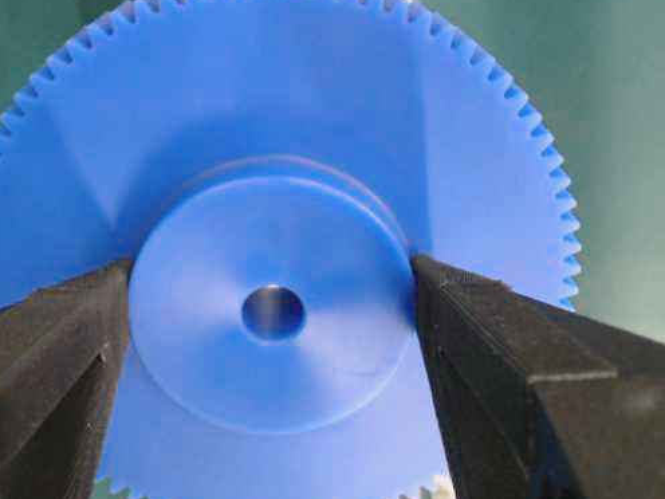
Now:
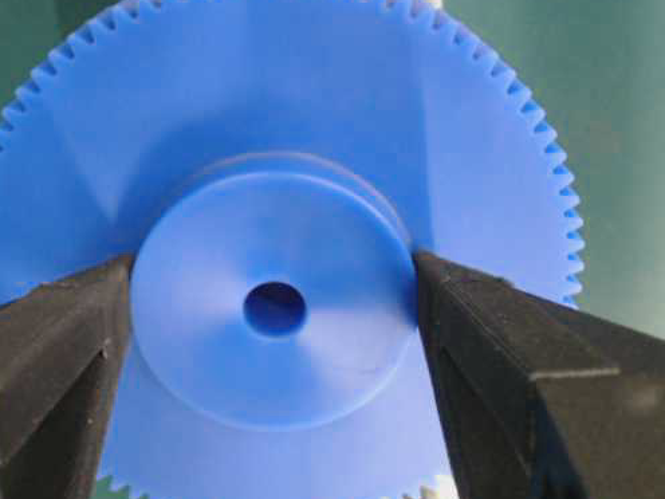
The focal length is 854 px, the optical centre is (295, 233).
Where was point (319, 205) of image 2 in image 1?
moved
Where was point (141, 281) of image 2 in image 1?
moved
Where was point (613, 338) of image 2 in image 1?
on the gripper
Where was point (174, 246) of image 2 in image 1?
moved
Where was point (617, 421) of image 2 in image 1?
on the gripper
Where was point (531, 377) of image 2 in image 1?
on the gripper
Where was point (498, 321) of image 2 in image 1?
on the gripper
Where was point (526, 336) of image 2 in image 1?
on the gripper
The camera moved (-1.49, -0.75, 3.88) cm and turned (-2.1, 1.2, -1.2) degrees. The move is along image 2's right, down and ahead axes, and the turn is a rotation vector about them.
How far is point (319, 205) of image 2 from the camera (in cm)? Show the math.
In image 1: it moved, so can't triangulate
Depth by eye ≈ 14.7 cm
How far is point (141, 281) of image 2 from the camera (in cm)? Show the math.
In image 1: it moved, so can't triangulate
Depth by eye ≈ 15.4 cm
